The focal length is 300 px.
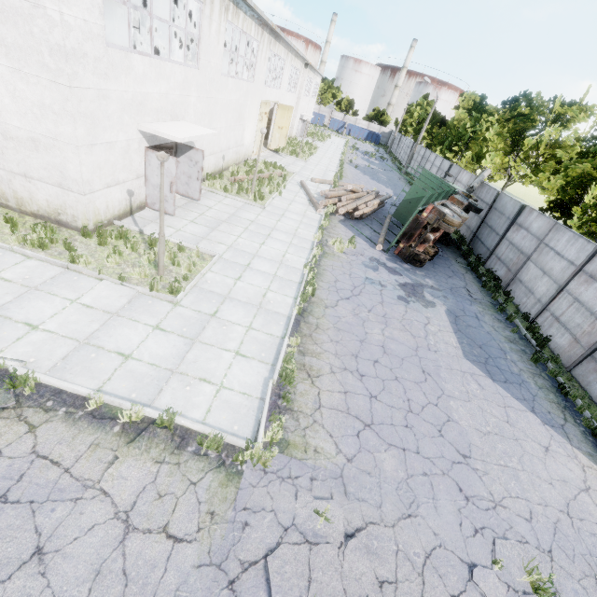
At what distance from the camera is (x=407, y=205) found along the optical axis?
1875cm

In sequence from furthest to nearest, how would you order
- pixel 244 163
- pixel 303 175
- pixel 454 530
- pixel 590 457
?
pixel 303 175 > pixel 244 163 > pixel 590 457 > pixel 454 530

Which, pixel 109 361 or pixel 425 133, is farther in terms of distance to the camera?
pixel 425 133

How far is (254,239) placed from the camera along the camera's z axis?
40.3ft

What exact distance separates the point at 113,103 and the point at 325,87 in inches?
3048

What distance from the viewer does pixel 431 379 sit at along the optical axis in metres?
8.23

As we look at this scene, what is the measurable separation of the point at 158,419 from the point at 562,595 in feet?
23.7

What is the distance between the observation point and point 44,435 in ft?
15.4

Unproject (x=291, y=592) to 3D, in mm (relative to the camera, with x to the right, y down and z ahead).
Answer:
(-93, 3915, 3971)

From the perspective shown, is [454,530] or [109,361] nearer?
[454,530]

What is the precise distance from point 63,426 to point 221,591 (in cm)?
345

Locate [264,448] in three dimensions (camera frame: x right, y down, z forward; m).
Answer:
(-0.62, 2.74, 5.45)

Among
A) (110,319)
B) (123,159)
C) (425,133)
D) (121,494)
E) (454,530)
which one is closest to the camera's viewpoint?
(121,494)

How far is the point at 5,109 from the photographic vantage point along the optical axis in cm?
770

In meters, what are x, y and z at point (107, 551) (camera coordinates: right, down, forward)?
(-2.45, 3.25, 3.84)

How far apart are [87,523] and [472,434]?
757 centimetres

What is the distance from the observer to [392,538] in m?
4.83

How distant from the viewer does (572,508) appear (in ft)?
20.2

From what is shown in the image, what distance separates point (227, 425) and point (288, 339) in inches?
115

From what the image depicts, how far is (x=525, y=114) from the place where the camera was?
68.7 feet

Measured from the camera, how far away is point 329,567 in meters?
4.30

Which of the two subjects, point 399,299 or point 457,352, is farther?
point 399,299

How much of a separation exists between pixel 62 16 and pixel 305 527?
11215 millimetres
